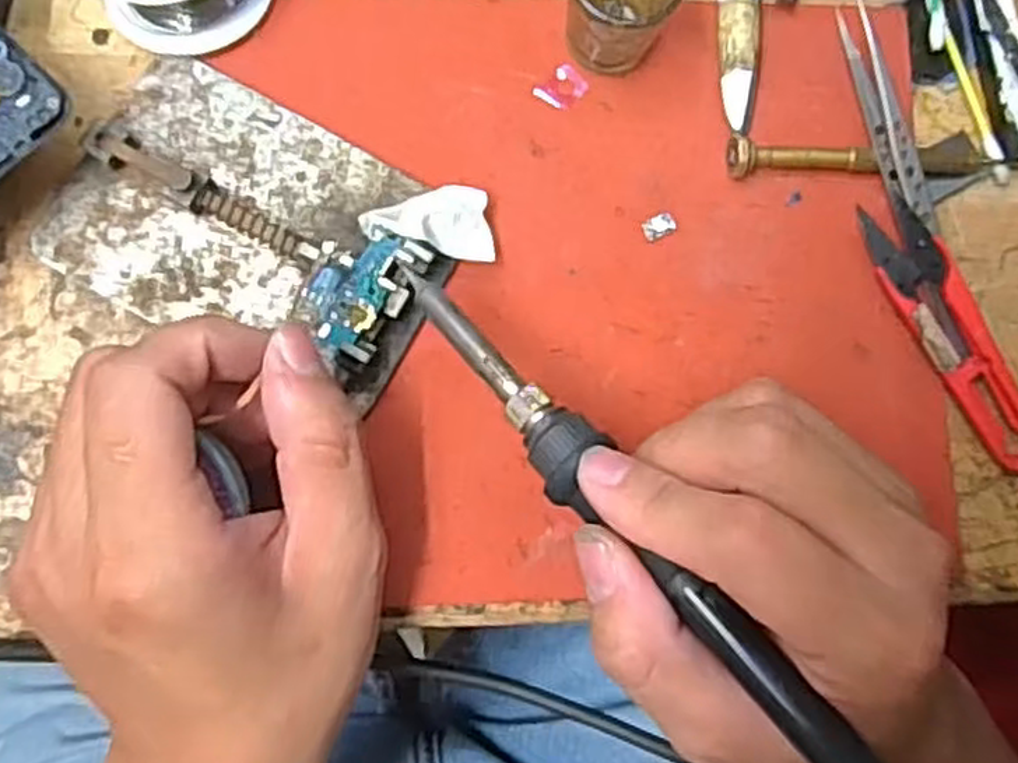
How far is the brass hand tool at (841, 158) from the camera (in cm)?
33.4
